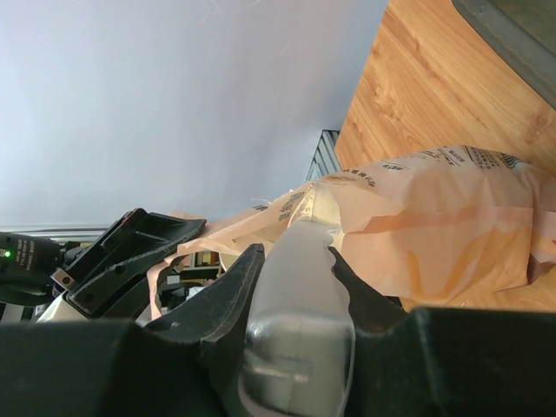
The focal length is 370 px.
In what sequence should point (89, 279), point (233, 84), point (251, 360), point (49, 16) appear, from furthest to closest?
point (233, 84) → point (49, 16) → point (89, 279) → point (251, 360)

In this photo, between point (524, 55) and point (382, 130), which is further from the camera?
point (382, 130)

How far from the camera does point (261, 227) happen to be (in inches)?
10.28

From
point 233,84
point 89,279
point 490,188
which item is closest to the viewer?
point 490,188

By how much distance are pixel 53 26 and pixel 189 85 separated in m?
0.205

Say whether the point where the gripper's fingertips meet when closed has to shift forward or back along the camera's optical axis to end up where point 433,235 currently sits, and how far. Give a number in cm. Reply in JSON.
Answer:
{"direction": "forward", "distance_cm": 7.7}

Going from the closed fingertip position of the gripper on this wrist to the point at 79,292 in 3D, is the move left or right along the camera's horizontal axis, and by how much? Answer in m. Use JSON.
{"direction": "left", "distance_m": 0.160}

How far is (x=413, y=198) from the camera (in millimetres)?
219

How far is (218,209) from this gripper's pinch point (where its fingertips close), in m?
0.752

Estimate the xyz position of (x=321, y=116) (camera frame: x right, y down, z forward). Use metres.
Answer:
(0.086, -0.182, 0.739)

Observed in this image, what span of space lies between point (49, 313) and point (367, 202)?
0.923 ft

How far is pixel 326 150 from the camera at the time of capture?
754 mm

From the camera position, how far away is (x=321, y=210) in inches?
7.69

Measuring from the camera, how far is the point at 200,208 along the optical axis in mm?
873

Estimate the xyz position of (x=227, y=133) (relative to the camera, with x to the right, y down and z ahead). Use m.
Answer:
(-0.098, -0.146, 0.729)

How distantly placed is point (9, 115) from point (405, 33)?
2.078 ft

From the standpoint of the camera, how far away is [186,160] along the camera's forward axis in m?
0.760

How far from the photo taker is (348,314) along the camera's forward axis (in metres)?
0.081

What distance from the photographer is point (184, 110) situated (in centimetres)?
67.5

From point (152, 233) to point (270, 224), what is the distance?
140 mm

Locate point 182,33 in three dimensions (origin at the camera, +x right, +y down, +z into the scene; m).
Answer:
(-0.146, -0.270, 0.575)

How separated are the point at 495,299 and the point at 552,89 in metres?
0.226

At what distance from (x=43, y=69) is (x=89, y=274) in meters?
0.419

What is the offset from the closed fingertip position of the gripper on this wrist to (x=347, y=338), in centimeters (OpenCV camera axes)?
(1.5, 1.0, -7.3)

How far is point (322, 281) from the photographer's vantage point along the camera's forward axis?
0.105 metres

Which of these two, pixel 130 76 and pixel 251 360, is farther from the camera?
pixel 130 76
